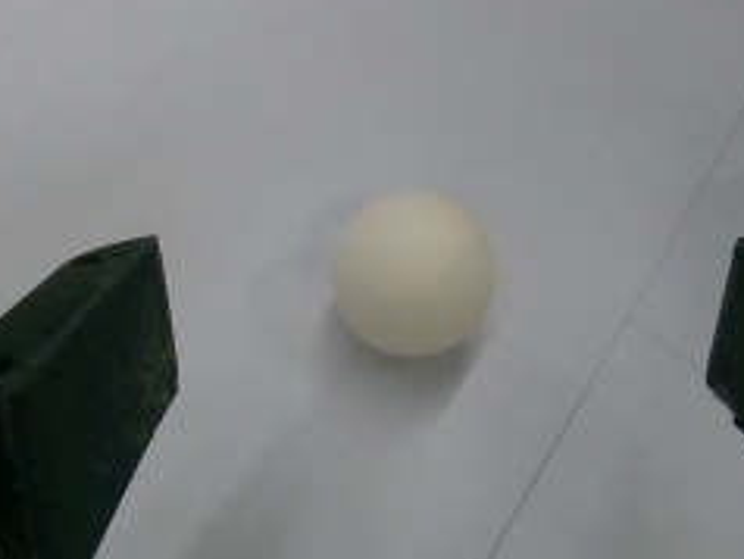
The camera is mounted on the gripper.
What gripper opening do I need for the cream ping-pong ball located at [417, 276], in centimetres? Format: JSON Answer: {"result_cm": 3.6}
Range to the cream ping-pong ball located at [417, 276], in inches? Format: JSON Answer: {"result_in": 5.8}
